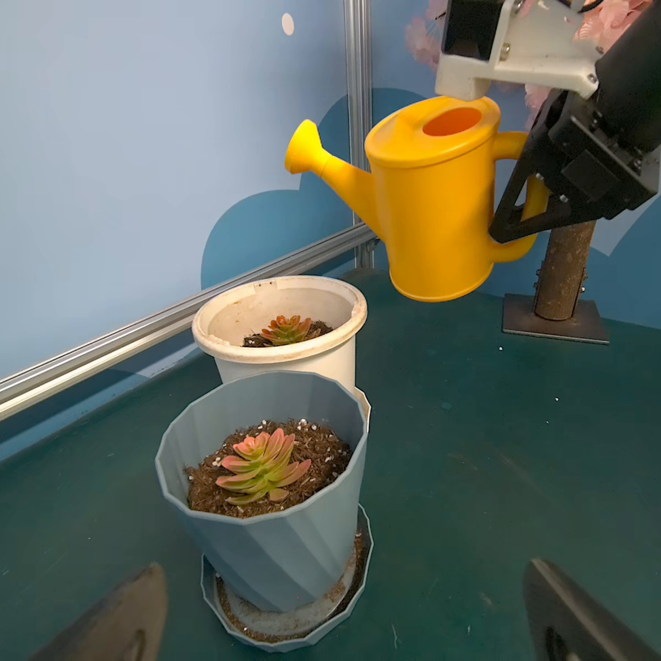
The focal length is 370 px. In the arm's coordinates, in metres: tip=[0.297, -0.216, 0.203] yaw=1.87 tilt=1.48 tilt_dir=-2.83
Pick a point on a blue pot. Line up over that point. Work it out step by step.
Blue pot: at (275, 550)
Going straight down, the gripper lands: below the picture
Error right in the picture ≈ -0.044 m
Error up in the picture ≈ 0.064 m
Picture right, in the arm's axes = (cos(yaw), sin(yaw)) = (cos(1.87), sin(1.87)) = (-0.295, 0.956)
Picture up, in the arm's axes = (-sin(yaw), cos(yaw)) = (-0.956, -0.295)
Move = error right × picture right + error up × picture up = -0.044 × (-0.295, 0.956) + 0.064 × (-0.956, -0.295) = (-0.048, -0.061) m
Target = tip + move = (0.297, -0.216) + (-0.048, -0.061) = (0.249, -0.277) m
Length of the move = √((-0.048)² + (-0.061)²) = 0.078 m
Lined up to begin with (within 0.02 m)? 0.078 ≥ 0.02, so no
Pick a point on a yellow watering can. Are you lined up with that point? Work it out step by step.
Yellow watering can: at (430, 200)
Going straight down, the gripper lands: below the picture
Error right in the picture ≈ 0.061 m
Error up in the picture ≈ 0.221 m
Picture right, in the arm's axes = (cos(yaw), sin(yaw)) = (cos(1.87), sin(1.87)) = (-0.295, 0.956)
Picture up, in the arm's axes = (-sin(yaw), cos(yaw)) = (-0.956, -0.295)
Move = error right × picture right + error up × picture up = 0.061 × (-0.295, 0.956) + 0.221 × (-0.956, -0.295) = (-0.229, -0.007) m
Target = tip + move = (0.297, -0.216) + (-0.229, -0.007) = (0.068, -0.223) m
Length of the move = √((-0.229)² + (-0.007)²) = 0.229 m
Lined up (within 0.02 m)? 0.229 ≥ 0.02, so no
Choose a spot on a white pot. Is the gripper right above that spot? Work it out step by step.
White pot: at (356, 309)
Going straight down, the gripper lands: below the picture
Error right in the picture ≈ 0.005 m
Error up in the picture ≈ 0.253 m
Picture right, in the arm's axes = (cos(yaw), sin(yaw)) = (cos(1.87), sin(1.87)) = (-0.295, 0.956)
Picture up, in the arm's axes = (-sin(yaw), cos(yaw)) = (-0.956, -0.295)
Move = error right × picture right + error up × picture up = 0.005 × (-0.295, 0.956) + 0.253 × (-0.956, -0.295) = (-0.243, -0.070) m
Target = tip + move = (0.297, -0.216) + (-0.243, -0.070) = (0.054, -0.286) m
Length of the move = √((-0.243)² + (-0.070)²) = 0.253 m
Lined up (within 0.02 m)? 0.253 ≥ 0.02, so no
